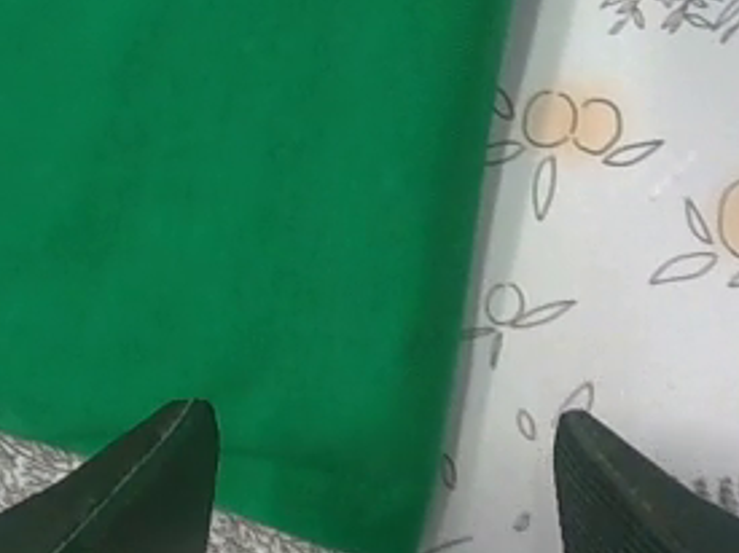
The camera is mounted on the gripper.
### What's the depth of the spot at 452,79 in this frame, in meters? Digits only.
0.169

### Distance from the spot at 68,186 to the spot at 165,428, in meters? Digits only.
0.076

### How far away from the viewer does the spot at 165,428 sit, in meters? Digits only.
0.130

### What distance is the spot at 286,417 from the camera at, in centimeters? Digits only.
17.3

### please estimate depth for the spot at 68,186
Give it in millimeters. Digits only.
191

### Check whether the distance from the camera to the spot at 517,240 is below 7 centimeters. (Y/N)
N.

